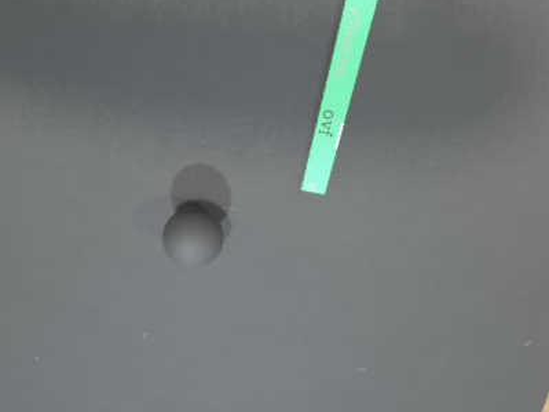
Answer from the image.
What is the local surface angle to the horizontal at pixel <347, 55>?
0°
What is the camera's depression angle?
51°
